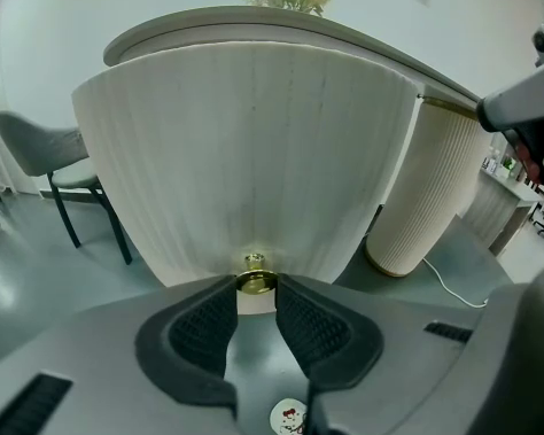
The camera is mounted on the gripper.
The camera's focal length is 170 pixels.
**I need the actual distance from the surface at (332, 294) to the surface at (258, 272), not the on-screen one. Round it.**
5 cm

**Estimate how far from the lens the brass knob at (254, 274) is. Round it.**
11 cm

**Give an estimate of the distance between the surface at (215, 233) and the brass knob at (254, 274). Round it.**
3 cm

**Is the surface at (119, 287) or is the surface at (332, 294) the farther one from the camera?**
the surface at (119, 287)

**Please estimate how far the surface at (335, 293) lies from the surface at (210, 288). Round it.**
6 cm

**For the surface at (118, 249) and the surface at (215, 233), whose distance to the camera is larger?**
the surface at (118, 249)

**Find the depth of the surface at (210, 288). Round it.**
8 cm

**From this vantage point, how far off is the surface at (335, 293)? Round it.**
8 cm

